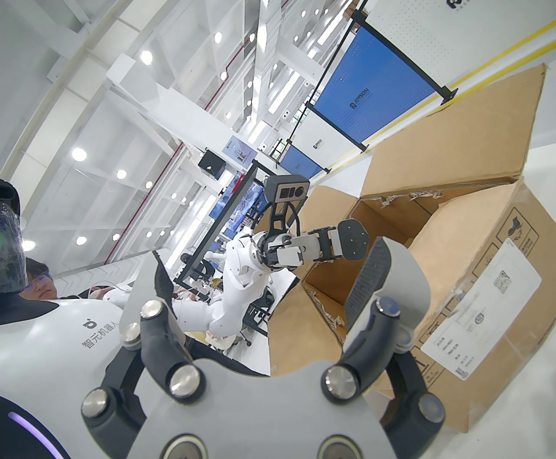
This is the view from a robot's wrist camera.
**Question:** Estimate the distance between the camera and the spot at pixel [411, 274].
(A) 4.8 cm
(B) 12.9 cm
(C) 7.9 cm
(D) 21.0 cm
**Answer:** (C)

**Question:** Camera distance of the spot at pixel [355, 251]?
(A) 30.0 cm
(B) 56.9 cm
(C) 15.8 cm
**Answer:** (A)

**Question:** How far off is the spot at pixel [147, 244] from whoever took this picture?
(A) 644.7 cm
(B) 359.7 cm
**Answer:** (A)

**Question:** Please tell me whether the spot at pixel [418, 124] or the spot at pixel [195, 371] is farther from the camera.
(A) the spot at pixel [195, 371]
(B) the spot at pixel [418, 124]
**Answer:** (B)

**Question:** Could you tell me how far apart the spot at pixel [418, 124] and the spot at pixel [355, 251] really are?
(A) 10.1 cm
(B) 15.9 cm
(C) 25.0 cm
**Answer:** (C)

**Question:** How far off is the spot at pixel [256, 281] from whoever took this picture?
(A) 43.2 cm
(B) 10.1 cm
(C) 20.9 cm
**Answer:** (A)

